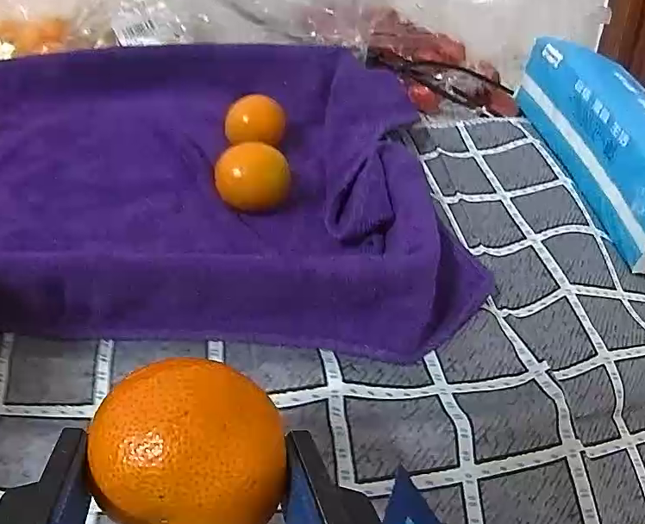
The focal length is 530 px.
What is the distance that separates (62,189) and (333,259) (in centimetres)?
15.3

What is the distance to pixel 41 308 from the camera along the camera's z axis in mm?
177

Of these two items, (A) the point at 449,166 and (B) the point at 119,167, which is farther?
(A) the point at 449,166

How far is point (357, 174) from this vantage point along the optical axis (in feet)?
0.819

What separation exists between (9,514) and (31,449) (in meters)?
0.095

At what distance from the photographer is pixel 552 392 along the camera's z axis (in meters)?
0.187

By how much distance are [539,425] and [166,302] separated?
143 millimetres

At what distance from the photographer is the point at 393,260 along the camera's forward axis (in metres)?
0.189

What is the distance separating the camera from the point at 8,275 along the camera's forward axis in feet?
0.549

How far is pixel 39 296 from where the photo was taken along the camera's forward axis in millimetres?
174

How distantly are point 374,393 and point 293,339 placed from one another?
0.036 m

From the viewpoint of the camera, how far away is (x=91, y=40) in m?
0.324

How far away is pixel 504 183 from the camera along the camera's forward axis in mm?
294

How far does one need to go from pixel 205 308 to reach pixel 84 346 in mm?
51

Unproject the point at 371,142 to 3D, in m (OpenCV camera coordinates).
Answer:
(0.025, -0.058, 0.257)

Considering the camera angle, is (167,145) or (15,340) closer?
(15,340)

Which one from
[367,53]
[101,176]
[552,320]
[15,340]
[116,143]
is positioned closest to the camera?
[15,340]

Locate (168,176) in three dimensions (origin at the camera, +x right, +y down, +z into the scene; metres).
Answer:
(-0.077, -0.045, 0.262)

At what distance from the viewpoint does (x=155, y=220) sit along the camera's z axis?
238 mm

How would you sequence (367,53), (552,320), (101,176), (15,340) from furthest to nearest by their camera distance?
(367,53)
(101,176)
(552,320)
(15,340)

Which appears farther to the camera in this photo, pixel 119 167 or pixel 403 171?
pixel 119 167

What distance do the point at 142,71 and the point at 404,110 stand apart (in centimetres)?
16.7

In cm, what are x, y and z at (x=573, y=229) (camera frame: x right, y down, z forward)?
(13.4, -1.9, 25.7)
